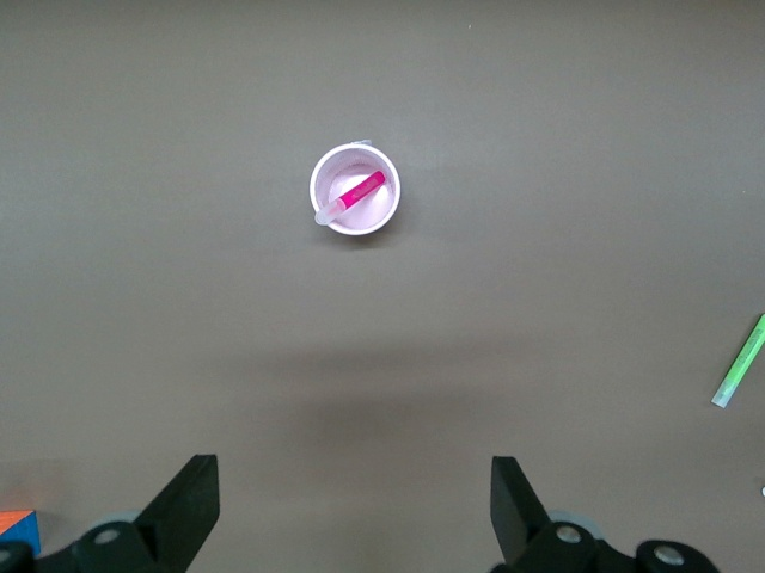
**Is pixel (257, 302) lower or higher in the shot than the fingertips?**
Higher.

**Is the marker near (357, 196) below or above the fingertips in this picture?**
Above.

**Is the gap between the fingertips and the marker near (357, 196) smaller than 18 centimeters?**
No.

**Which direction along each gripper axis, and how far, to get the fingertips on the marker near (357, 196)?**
2.0 centimeters to the left, then 13.4 centimeters up, then 33.6 centimeters forward.

